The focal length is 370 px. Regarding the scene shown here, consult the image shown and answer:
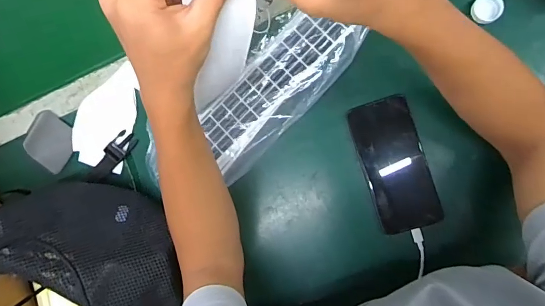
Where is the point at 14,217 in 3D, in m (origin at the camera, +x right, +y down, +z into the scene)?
(-0.309, 0.077, 0.444)

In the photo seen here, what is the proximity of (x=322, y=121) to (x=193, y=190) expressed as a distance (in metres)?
0.21

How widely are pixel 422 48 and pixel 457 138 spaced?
0.18 meters

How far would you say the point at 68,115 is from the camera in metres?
0.54

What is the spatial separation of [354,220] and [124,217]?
288 millimetres

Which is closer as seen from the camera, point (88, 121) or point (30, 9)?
point (88, 121)

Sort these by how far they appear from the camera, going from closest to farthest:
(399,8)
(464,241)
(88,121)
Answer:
(399,8) < (464,241) < (88,121)

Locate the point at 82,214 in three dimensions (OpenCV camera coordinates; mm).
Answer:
(-234, 75, 458)

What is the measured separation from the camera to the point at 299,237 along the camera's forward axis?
1.573 feet

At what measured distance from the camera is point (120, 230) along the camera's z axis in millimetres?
444

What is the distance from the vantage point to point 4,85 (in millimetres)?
621

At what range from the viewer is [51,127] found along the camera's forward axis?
21.13 inches

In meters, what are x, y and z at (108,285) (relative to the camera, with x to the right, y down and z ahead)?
(-0.180, 0.146, 0.408)

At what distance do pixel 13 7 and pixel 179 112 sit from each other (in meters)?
0.52

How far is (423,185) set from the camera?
17.52 inches

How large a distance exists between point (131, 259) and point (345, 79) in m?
0.34

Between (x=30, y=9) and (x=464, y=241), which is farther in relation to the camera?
(x=30, y=9)

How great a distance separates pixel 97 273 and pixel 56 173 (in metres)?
0.21

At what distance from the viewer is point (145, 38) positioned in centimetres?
25.3

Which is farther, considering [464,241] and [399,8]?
[464,241]

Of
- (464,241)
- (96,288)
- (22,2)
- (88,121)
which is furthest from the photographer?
(22,2)

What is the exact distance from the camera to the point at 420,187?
1.462 ft

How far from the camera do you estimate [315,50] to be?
463 millimetres
